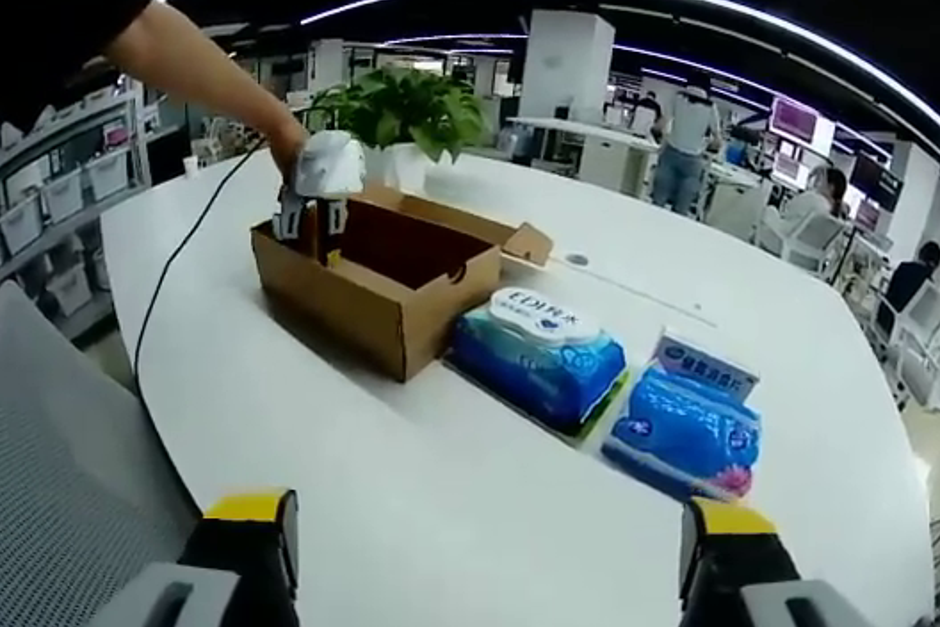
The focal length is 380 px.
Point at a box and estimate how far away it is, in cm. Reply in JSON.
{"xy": [421, 262], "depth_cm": 46.9}
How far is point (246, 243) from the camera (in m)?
0.565
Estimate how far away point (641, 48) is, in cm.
458.5
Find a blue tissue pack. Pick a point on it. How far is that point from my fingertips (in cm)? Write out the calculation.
Where the fingertips would meet: pixel (521, 477), depth ≈ 12.8 cm
Blue tissue pack: pixel (538, 353), depth ≈ 31.1 cm
Forward = object depth − fingertip depth = 31.1 − 12.8 = 18.3 cm
Right of the fingertips ≈ 2.9 cm
Down from the fingertips ≈ -3.1 cm
Straight-line distance = √(forward² + right² + down²) = √(18.3² + 2.9² + (-3.1)²) = 18.8 cm
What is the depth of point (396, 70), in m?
0.572
